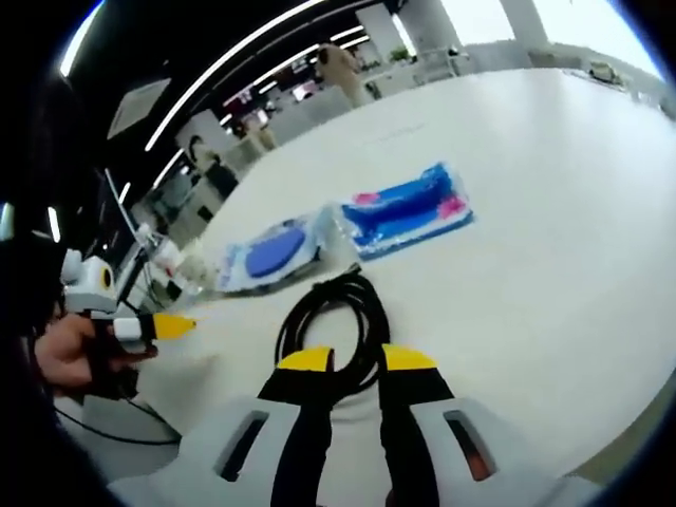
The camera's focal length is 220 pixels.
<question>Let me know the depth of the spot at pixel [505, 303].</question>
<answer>around 12.9 cm</answer>
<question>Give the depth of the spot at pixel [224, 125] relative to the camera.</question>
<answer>around 330.9 cm</answer>
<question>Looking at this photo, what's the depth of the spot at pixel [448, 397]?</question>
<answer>around 6.0 cm</answer>
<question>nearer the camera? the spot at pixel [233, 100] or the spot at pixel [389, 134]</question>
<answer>the spot at pixel [389, 134]</answer>
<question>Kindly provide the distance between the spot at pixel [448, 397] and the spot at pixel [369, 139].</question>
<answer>around 51.4 cm</answer>
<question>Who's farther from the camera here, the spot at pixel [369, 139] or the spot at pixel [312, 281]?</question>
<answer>the spot at pixel [369, 139]</answer>
